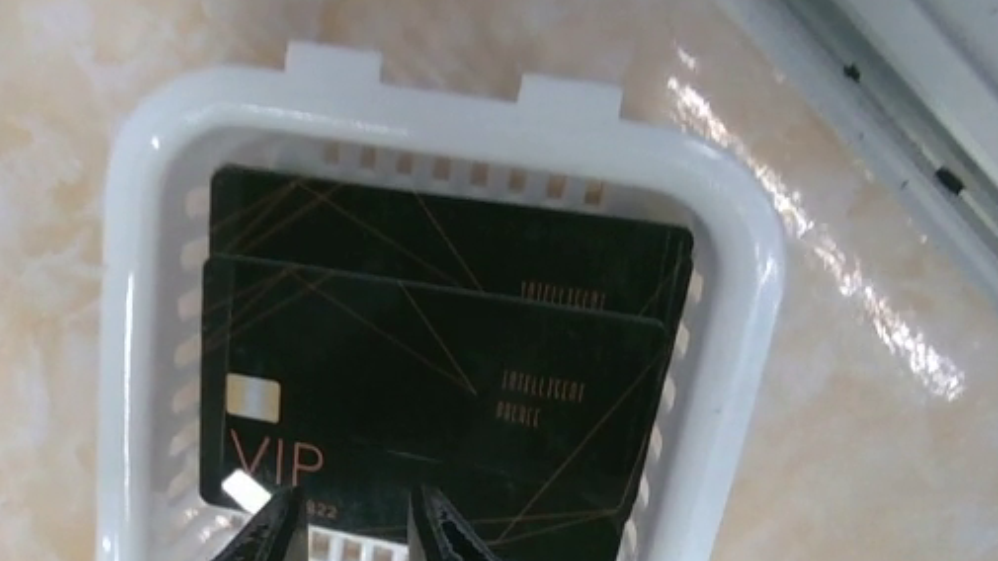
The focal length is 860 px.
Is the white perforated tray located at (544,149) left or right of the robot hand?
right

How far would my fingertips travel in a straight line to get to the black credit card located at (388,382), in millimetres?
26 millimetres

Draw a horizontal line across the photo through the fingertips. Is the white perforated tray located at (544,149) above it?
yes

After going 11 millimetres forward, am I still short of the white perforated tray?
yes

